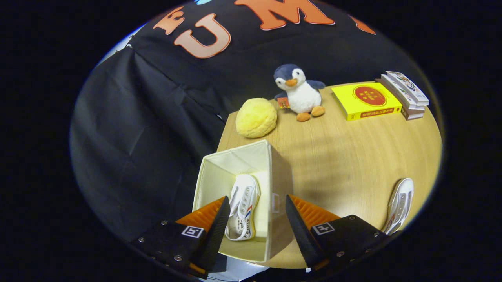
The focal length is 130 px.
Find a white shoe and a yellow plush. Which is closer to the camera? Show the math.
White shoe: pixel (239, 229), depth ≈ 28.6 cm
Yellow plush: pixel (257, 114), depth ≈ 40.0 cm
Comparison: 28.6 < 40.0
Answer: white shoe
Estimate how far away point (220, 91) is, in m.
0.75
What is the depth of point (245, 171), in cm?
38.0
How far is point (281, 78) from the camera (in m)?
0.33
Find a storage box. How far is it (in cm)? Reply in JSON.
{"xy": [253, 159], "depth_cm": 30.8}
